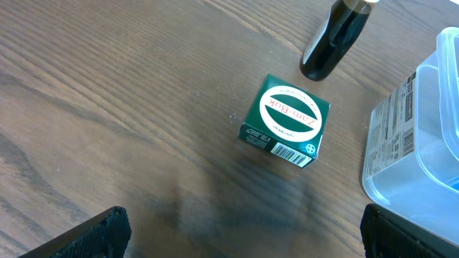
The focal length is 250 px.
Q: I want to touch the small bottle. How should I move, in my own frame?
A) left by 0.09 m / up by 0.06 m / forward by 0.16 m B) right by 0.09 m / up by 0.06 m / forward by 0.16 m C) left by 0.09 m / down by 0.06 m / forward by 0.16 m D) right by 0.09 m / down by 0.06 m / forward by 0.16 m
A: B) right by 0.09 m / up by 0.06 m / forward by 0.16 m
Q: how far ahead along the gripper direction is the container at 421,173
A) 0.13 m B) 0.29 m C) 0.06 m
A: C) 0.06 m
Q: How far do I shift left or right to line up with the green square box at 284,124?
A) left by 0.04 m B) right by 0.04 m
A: B) right by 0.04 m
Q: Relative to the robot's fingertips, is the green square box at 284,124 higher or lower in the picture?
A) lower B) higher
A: B) higher
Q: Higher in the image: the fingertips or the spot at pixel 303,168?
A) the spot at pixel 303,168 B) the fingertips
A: A) the spot at pixel 303,168
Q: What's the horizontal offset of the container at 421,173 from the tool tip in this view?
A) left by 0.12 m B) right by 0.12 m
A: B) right by 0.12 m
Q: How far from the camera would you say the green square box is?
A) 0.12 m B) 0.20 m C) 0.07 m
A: B) 0.20 m
